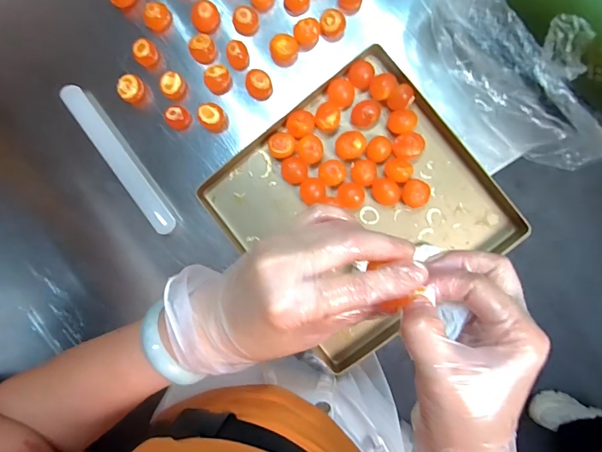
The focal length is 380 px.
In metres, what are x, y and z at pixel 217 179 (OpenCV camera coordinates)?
(-0.104, -0.058, 0.472)

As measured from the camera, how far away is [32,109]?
668mm

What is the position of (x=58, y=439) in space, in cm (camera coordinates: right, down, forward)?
(-17.1, 15.0, 26.2)

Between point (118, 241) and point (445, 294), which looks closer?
point (445, 294)

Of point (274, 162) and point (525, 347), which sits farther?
point (274, 162)

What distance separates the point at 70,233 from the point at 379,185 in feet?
2.138

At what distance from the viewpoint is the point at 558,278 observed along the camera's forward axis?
1.495m

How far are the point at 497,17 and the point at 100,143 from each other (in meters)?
0.461

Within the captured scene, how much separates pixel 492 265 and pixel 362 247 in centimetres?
8.6

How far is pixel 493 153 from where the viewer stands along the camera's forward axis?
1.567 feet

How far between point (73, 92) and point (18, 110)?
27.8cm

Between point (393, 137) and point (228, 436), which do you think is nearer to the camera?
point (228, 436)

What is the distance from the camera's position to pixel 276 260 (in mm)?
195

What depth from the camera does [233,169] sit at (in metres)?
0.477

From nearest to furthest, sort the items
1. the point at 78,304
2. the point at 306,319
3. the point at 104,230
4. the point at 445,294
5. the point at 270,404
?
1. the point at 306,319
2. the point at 445,294
3. the point at 270,404
4. the point at 78,304
5. the point at 104,230

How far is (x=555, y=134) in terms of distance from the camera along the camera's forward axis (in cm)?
42.2

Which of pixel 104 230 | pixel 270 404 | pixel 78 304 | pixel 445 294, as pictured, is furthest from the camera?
pixel 104 230

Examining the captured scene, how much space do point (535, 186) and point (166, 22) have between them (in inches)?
51.44

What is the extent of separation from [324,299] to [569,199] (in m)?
1.432

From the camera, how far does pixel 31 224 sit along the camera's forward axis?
0.697m

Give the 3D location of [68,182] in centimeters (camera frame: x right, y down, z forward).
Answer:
(-46.8, -8.7, 74.9)

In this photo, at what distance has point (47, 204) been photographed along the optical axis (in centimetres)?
72.0

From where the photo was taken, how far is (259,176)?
1.568 ft
